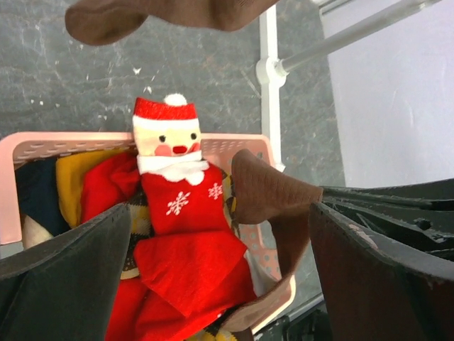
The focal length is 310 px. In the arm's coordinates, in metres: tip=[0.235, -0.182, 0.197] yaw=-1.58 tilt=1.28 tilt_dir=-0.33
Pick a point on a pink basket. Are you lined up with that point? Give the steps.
Pink basket: pixel (22, 147)
Where the gripper would land if lowered vertically: (66, 230)
Offset right in the picture ~ -0.059 m
Offset up in the picture ~ 0.047 m
Picture right, in the arm's axes = (cos(yaw), sin(yaw)) = (cos(-1.58), sin(-1.58)) = (-0.009, -1.000)
Picture up, in the arm's axes = (-sin(yaw), cos(yaw)) = (1.000, -0.009)
Move = offset right * picture right + offset up * picture up = -0.059 * (-0.009, -1.000) + 0.047 * (1.000, -0.009) = (0.048, 0.059) m
Goal = tip + move = (0.235, -0.182) + (0.048, 0.059) = (0.283, -0.123) m
Distance to move = sqrt(0.048**2 + 0.059**2) = 0.076 m
Lined up (within 0.02 m)? 0.076 >= 0.02, so no
